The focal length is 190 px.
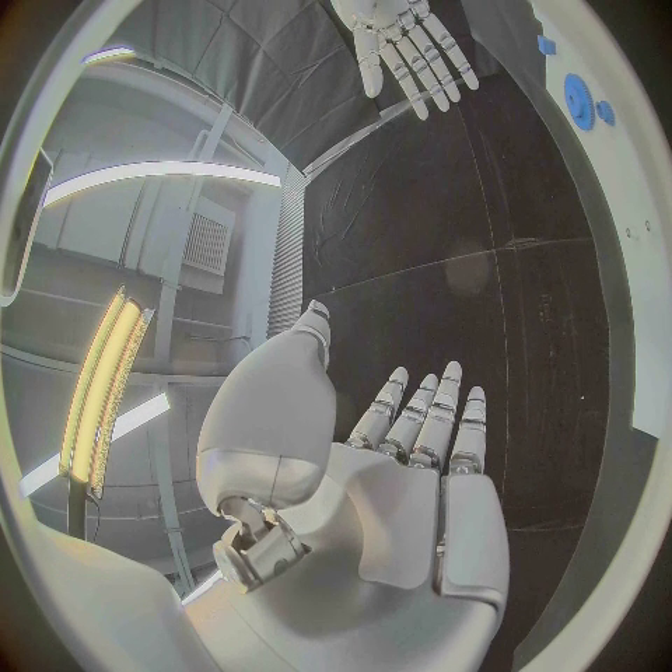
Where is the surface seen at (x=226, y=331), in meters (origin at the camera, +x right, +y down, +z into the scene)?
(-1.449, -0.057, 2.175)

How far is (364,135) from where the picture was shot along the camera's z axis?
0.930m

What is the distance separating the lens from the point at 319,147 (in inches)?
42.43

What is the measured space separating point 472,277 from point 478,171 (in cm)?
35.3

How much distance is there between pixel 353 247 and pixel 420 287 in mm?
430

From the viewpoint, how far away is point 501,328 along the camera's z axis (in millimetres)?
473

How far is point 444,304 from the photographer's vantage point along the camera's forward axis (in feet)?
2.038

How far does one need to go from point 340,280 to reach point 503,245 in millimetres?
774

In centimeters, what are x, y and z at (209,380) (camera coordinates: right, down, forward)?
(-145.3, 38.8, 180.7)

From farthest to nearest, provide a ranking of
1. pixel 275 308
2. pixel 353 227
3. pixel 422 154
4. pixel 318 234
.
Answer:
1. pixel 275 308
2. pixel 318 234
3. pixel 353 227
4. pixel 422 154

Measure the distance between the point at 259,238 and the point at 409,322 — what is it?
1.973 meters

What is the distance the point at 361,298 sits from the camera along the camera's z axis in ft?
2.982

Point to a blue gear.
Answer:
(580,100)

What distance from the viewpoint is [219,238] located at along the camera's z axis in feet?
6.649

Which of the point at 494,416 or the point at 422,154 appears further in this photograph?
the point at 422,154

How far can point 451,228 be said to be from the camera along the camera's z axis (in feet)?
1.969

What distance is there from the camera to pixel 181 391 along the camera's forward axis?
57.81 inches

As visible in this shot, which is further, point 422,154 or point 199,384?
point 199,384
